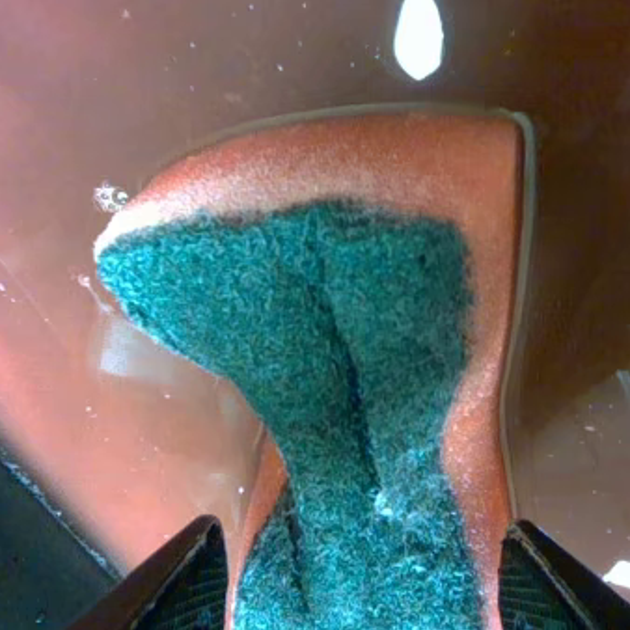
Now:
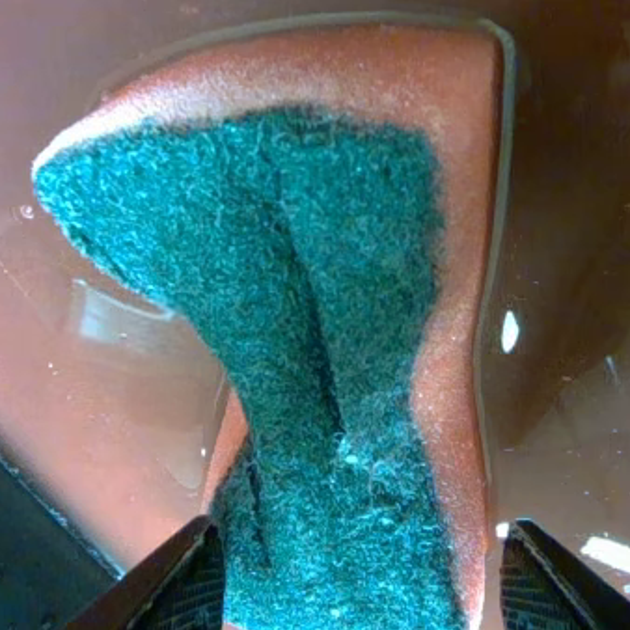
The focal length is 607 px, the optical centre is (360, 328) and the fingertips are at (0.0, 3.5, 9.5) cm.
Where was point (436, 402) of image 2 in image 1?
[464, 454]
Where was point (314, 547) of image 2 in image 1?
[351, 595]
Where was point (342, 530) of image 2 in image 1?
[377, 578]
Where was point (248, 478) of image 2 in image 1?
[287, 526]
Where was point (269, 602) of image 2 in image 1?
out of view
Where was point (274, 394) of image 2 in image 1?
[318, 456]
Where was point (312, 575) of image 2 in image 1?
[349, 621]
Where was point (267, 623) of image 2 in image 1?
out of view
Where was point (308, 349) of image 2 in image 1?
[348, 414]
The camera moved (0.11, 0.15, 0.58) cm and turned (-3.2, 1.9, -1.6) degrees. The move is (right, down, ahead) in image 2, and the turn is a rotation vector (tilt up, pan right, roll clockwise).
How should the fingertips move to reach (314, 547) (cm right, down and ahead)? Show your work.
Same point in image 1: (351, 595)
Lens distortion: small
Corrected for the turn = (351, 595) rotated by (3.2, -1.9, 1.6) degrees = (324, 555)
Shift in x = 324 - 314 = 10 px
Pixels from centre = 324 - 360 = -36 px
Depth = (focal length × move right - pixels from centre × move ahead) / shift = (607 × 0.11 - (-36) × 0.58) / 10 = (66.77 - (-20.88)) / 10 = 87.65 / 10 = 8.8 cm
Right of the camera = (x - centre x) × depth / focal length = (314 - 360) × 8.8 / 607 = -0.7 cm
Down from the camera = (y - centre y) × depth / focal length = (547 - 328) × 8.8 / 607 = 3.2 cm
From the fingertips = (right, down, depth) - fingertips = (-0.7, 3.2, 8.8) - (0.0, 3.5, 9.5) = (-0.7, -0.3, -0.7) cm
Between the fingers? yes
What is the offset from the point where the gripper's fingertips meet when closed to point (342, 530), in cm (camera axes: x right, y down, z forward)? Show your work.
Same point in image 1: (377, 578)
Lens distortion: small
Corrected for the turn = (377, 578) rotated by (3.2, -1.9, 1.6) degrees = (350, 539)
Shift in y = 539 - 530 = 9 px, too small to triangulate
Estimated depth ≈ 8.9 cm
Right of the camera = (x - centre x) × depth / focal length = (342 - 360) × 8.9 / 607 = -0.3 cm
Down from the camera = (y - centre y) × depth / focal length = (530 - 328) × 8.9 / 607 = 3.0 cm
From the fingertips = (right, down, depth) - fingertips = (-0.3, 3.0, 8.9) - (0.0, 3.5, 9.5) = (-0.3, -0.5, -0.6) cm
Between the fingers? yes
